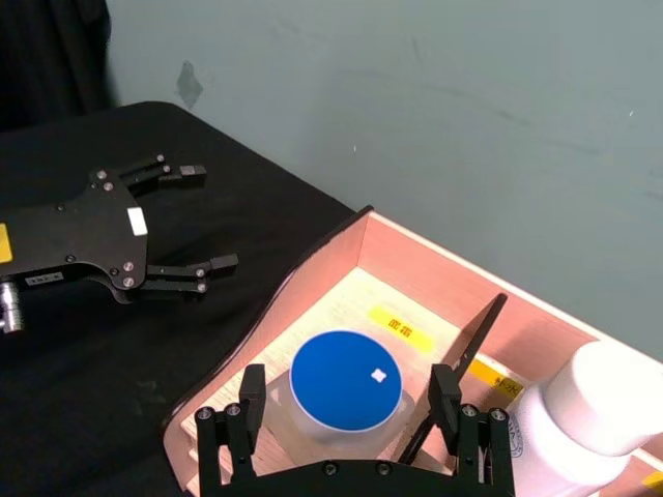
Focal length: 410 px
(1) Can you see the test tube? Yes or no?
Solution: No
(2) Which object, pixel (437, 74) or the white cap, has more distance to the camera? If something is missing from the image, reply 'NOT_FOUND'.
Solution: pixel (437, 74)
(3) Tell me which of the thin dark divider and pixel (227, 153) is more distant from the lens. If something is missing from the image, reply 'NOT_FOUND'.
Solution: pixel (227, 153)
